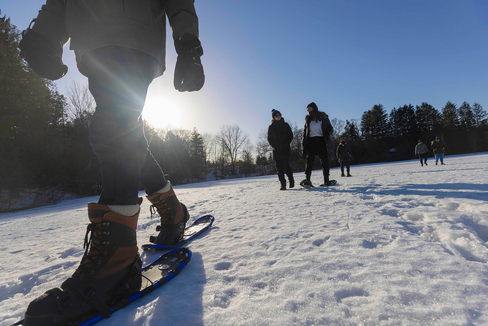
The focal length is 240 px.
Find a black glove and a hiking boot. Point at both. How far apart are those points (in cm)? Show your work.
Black glove: at (42, 55), depth ≈ 85.0 cm
Hiking boot: at (168, 217), depth ≈ 101.2 cm
Gap across the image ≈ 73.0 cm
Depth gap = 101.2 − 85.0 = 16.2 cm
Straight-line distance = √(gap across the image² + depth gap²) = √(73.0² + 16.2²) = 74.8 cm
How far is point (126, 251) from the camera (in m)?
0.72
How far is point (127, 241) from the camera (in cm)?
72.5
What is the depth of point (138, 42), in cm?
82.4
